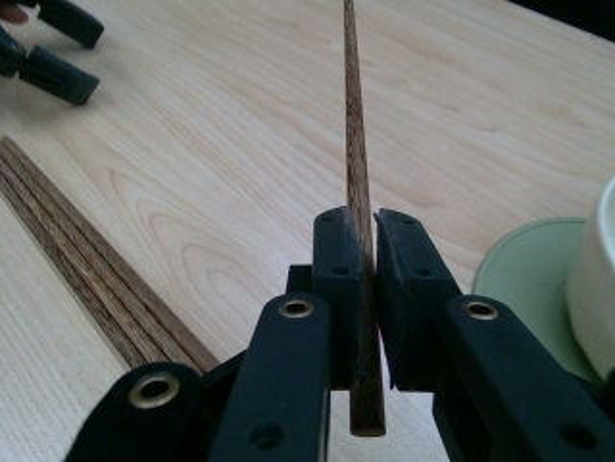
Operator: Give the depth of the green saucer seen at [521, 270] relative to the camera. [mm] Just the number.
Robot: 214
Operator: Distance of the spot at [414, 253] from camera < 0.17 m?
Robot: Yes.
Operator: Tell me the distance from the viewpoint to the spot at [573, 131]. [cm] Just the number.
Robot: 30.5
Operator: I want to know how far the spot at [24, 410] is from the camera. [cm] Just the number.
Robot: 16.8
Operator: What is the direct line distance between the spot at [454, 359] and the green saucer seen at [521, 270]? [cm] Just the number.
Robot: 17.3
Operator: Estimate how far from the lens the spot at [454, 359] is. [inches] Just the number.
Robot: 2.6
